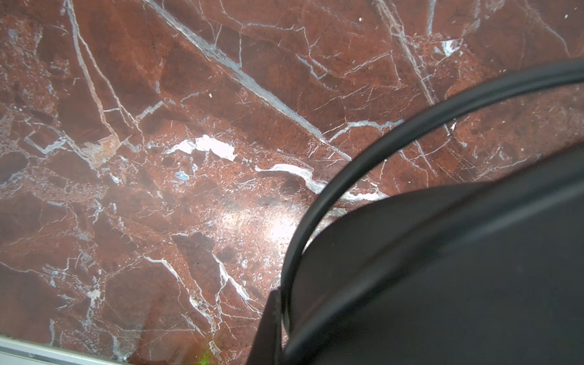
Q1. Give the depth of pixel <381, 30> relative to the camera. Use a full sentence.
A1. The distance between the lens and pixel <381, 30> is 15.1 cm.

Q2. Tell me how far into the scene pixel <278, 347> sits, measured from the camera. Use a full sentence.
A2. Pixel <278, 347> lies at roughly 6.8 cm from the camera.

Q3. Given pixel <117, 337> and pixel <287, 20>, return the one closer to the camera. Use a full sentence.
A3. Of pixel <117, 337> and pixel <287, 20>, the shallower in depth is pixel <287, 20>.

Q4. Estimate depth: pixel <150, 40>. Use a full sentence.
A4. The distance between the lens and pixel <150, 40> is 15.3 cm.

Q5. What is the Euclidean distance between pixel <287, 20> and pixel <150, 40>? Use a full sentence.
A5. The distance separating pixel <287, 20> and pixel <150, 40> is roughly 9.9 cm.

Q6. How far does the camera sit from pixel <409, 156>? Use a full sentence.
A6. Seen from the camera, pixel <409, 156> lies at a depth of 17.4 cm.

